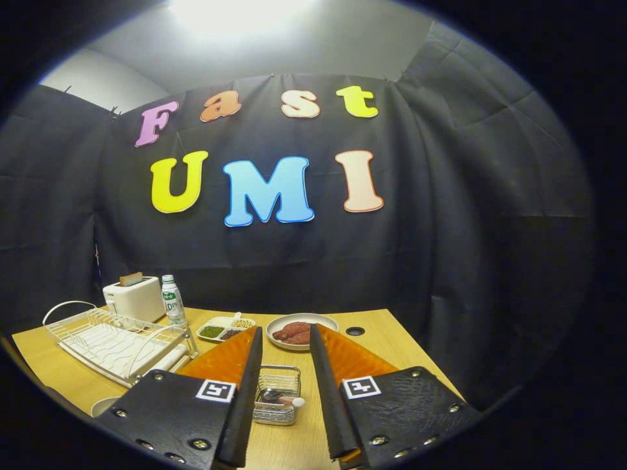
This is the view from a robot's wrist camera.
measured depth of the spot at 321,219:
0.841m
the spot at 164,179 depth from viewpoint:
0.791m
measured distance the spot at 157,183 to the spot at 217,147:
0.351m
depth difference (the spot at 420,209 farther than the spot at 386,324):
0.227m
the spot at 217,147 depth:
0.823m
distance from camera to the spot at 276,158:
0.839m
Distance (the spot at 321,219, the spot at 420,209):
0.429m
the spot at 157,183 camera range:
0.786m
